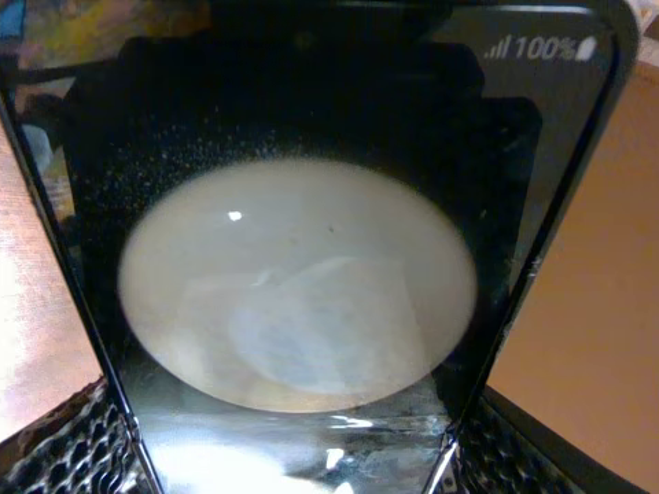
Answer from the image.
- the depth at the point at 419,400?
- 9.1 cm
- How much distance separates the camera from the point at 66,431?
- 6.8 cm
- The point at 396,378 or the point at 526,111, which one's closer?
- the point at 526,111
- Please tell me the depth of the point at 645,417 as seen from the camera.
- 80.0 cm
